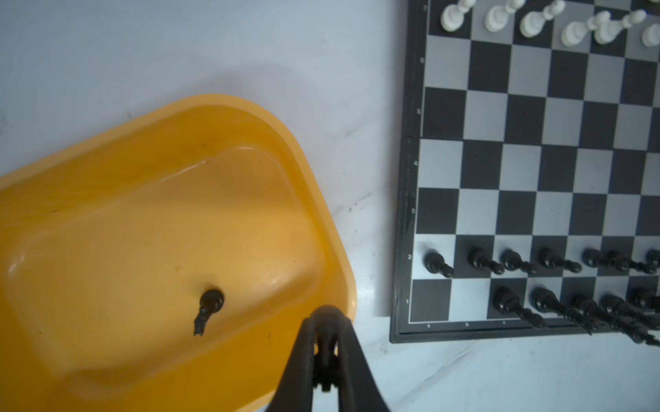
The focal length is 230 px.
Out of the yellow tray at (250, 107) and the spot at pixel (367, 209), which one is the farther away?

spot at pixel (367, 209)

What's the depth to the black ranks at (551, 260)? Give it in mm. Leave out the unit.

197

How far is the board at (524, 118) from me, looking through this camera? Give it in mm. Leave out the unit.

190

How far back from the lens is the spot at pixel (116, 14)? Give it in mm. Leave out the unit.

169

Tell me the distance from the viewpoint to the tiny black chessman at (326, 342). Give it in mm. Leave out the unit.

84

Along the viewing direction, how far away is the spot at pixel (127, 162)? Give it in mm. Leave out the unit.

143

what depth is the spot at pixel (432, 249) at
Give it in mm. Leave out the unit.

190

